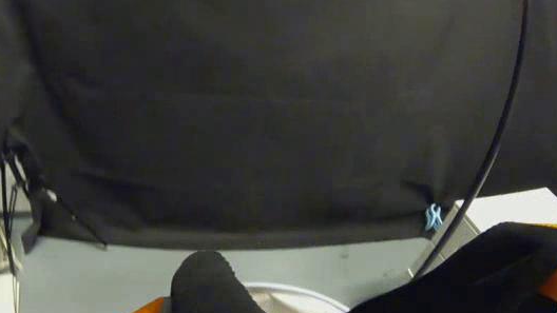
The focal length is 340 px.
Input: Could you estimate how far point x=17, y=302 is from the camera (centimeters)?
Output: It's 67.6 cm away.
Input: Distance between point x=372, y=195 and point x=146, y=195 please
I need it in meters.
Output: Around 0.749 m.
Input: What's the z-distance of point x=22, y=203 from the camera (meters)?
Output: The depth is 0.843 m.
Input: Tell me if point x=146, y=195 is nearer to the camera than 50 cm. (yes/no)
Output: No.
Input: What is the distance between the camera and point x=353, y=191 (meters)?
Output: Roughly 1.113 m from the viewpoint.
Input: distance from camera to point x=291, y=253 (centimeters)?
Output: Point x=291, y=253 sits about 113.5 cm away.
